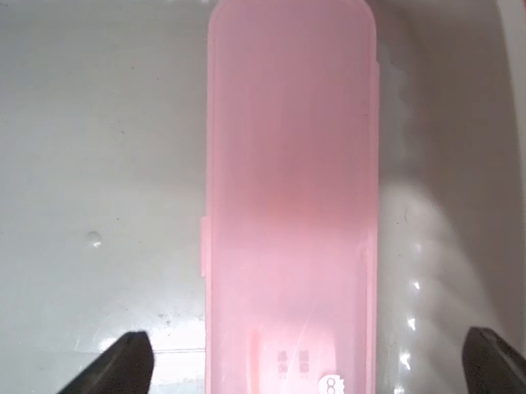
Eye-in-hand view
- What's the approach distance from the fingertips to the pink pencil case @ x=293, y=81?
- 0.064 m.
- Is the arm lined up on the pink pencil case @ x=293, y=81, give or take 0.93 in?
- No.
